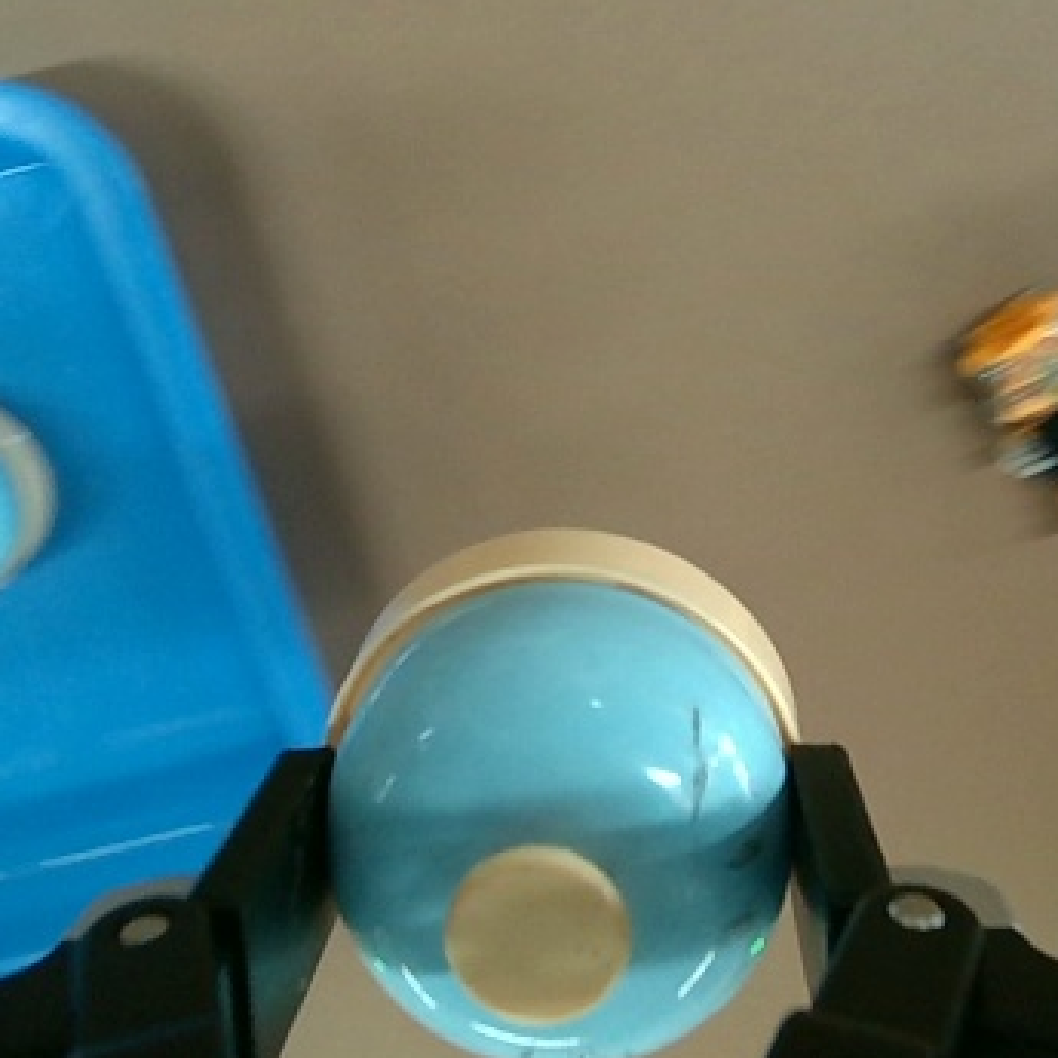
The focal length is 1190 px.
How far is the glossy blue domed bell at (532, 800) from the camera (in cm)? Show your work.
Real size: about 5.3 cm
Edges: (329, 800), (786, 800)
Apparent size = 786 - 329 = 457 px
Distance from the camera = focal length * real size / apparent size = 1190 * 5.3 / 457 = 13.8 cm
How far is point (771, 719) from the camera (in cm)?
14.4
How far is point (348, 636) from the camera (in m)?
0.371
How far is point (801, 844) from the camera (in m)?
0.136
